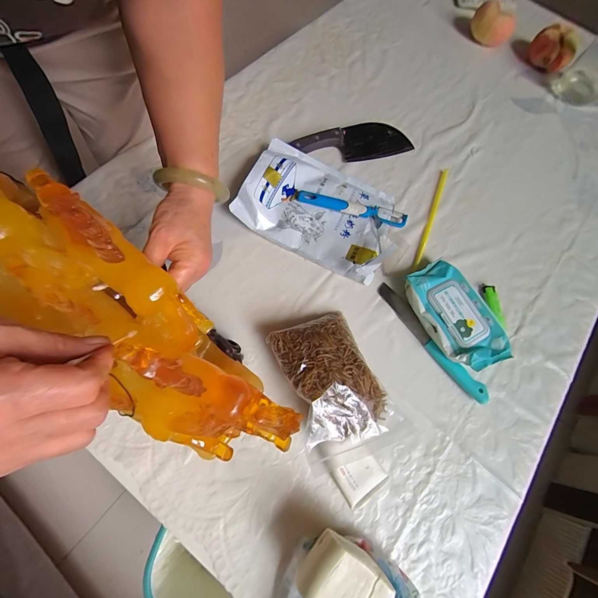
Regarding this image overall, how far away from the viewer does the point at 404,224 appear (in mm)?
502

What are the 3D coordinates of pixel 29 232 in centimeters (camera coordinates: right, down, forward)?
(-17.8, -4.4, 19.7)

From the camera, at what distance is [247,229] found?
18.73 inches

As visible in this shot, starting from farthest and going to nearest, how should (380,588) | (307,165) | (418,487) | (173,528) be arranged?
(307,165), (418,487), (173,528), (380,588)

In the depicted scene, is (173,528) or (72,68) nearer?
(173,528)

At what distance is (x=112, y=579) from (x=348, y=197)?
1.010 meters

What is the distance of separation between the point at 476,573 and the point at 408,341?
11.21 inches

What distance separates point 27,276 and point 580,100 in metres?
1.101

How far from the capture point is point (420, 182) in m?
0.556

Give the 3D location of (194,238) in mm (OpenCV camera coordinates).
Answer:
(-97, -56, 277)

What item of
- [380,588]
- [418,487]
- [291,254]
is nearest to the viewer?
[380,588]

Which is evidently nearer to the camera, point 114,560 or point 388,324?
point 388,324

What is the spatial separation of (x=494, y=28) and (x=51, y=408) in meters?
1.062

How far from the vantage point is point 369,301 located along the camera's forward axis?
461 millimetres

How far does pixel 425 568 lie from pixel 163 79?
586 millimetres

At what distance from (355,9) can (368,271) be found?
72.1 centimetres

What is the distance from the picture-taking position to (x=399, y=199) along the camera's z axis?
53.5cm

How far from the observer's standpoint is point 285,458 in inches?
14.74

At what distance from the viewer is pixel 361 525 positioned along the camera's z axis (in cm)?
36.3

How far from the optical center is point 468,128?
1.997ft

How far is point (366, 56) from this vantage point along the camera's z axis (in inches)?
25.88

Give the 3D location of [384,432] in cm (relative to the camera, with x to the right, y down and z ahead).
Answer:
(10.3, 16.2, 36.1)
